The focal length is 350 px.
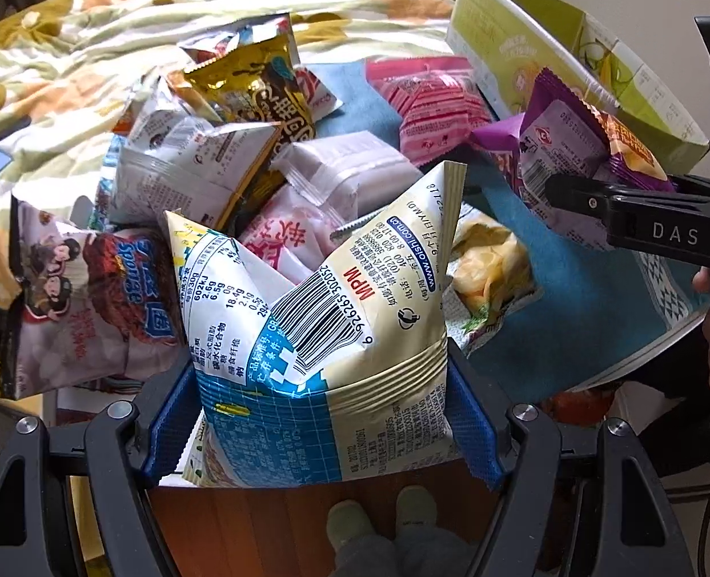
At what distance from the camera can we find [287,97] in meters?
0.222

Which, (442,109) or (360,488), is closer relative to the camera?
(442,109)

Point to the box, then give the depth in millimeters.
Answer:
(506,36), 276 millimeters

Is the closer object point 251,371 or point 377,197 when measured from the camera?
point 251,371

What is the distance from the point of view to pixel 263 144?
202mm

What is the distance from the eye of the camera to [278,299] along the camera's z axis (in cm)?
9.7

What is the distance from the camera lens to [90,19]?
0.593 m

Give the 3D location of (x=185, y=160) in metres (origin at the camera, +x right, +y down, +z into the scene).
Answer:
(-0.098, -0.073, 0.179)

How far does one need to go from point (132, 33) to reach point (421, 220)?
1017mm

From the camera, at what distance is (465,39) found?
14.09 inches

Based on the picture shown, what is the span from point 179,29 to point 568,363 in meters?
1.014

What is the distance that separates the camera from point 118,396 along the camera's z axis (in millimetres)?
185

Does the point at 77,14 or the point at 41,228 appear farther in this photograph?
the point at 77,14

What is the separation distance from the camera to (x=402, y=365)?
86 mm

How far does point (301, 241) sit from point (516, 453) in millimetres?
154

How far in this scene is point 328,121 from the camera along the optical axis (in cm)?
30.7

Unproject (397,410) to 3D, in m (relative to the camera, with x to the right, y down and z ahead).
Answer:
(0.011, 0.032, 0.087)

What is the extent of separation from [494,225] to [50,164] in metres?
0.747
